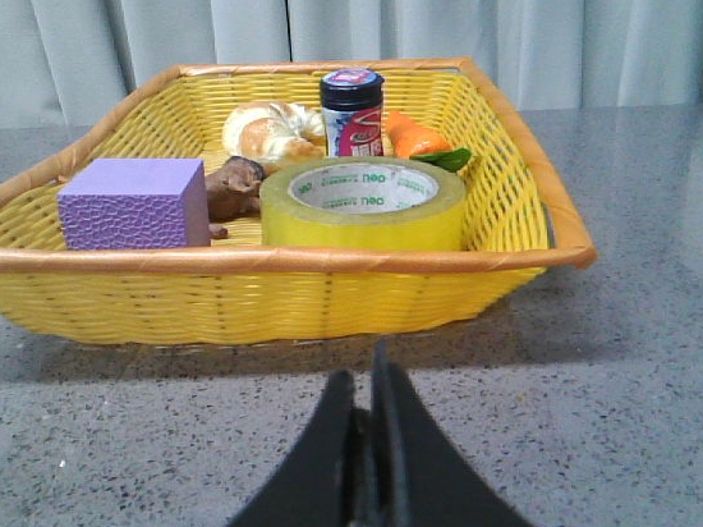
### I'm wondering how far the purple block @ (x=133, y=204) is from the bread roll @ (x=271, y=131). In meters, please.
Just about 0.201 metres.

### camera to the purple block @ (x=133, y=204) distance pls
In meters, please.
It's about 0.312 metres away.

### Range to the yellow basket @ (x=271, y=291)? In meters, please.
0.270 metres from the camera.

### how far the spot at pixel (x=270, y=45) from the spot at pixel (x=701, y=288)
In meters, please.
Somewhere around 0.539 metres.

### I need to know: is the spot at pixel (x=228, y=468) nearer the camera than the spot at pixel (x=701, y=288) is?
Yes.

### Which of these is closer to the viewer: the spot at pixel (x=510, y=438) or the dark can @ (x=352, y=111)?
Pretty sure it's the spot at pixel (x=510, y=438).

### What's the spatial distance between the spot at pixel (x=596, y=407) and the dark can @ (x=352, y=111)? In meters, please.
roughly 0.285 metres

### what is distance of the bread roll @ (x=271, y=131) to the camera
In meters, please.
Around 0.493 metres.

